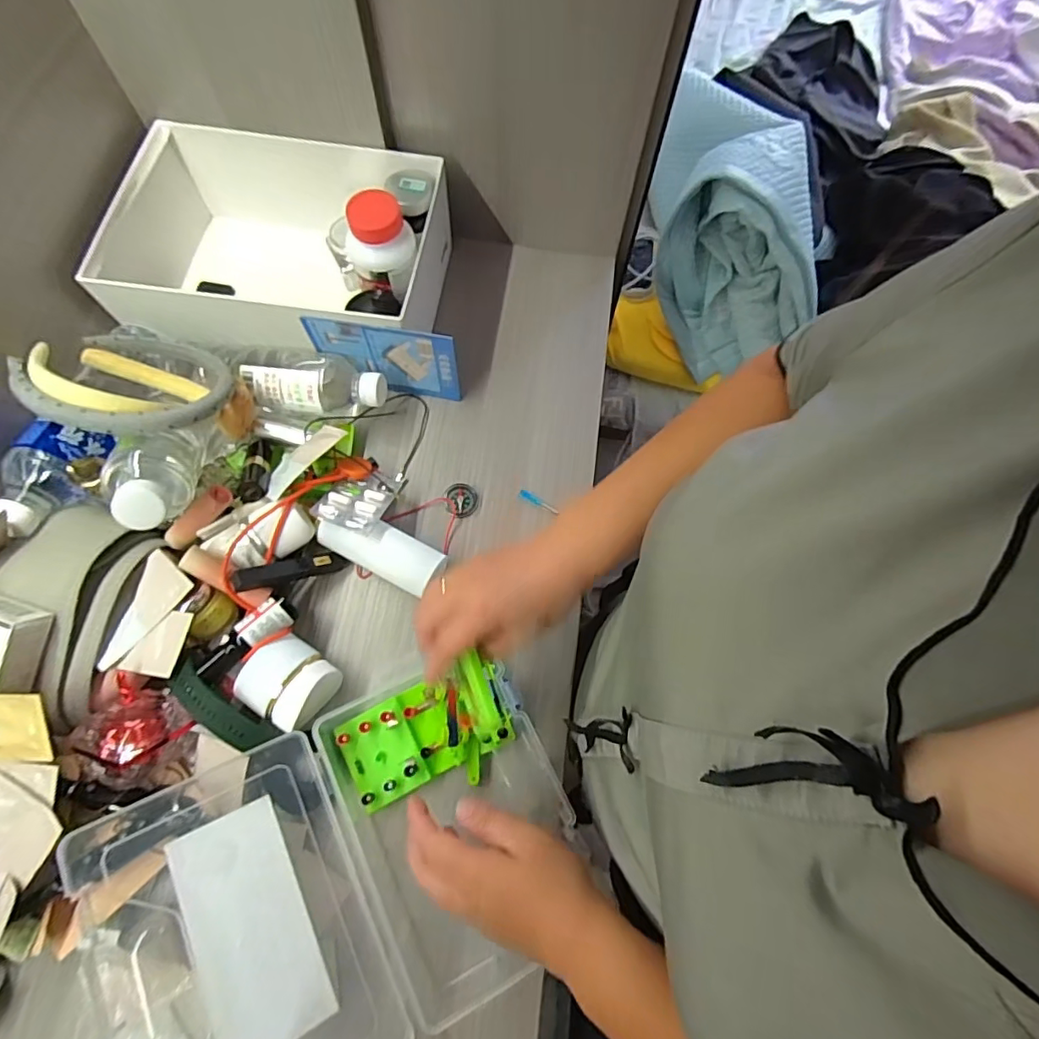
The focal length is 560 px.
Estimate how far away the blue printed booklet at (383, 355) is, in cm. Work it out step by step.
Opposite edges: (313, 347), (458, 368)
True size ~ 14.3 cm
Size in pixels = sqrt((458 - 313)**2 + (368 - 347)**2) = 147 px
Distance from the camera = focal length * true size / size in pixels = 560 * 14.3 / 147 = 54.5 cm
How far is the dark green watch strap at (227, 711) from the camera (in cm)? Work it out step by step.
Opposite edges: (172, 674), (261, 745)
True size ~ 8.8 cm
Size in pixels = sqrt((261 - 172)**2 + (745 - 674)**2) = 114 px
Distance from the camera = focal length * true size / size in pixels = 560 * 8.8 / 114 = 43.2 cm
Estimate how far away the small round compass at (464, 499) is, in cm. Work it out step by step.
Opposite edges: (460, 482), (460, 519)
True size ~ 3.6 cm
Size in pixels = 519 - 482 = 37 px
Distance from the camera = focal length * true size / size in pixels = 560 * 3.6 / 37 = 54.5 cm
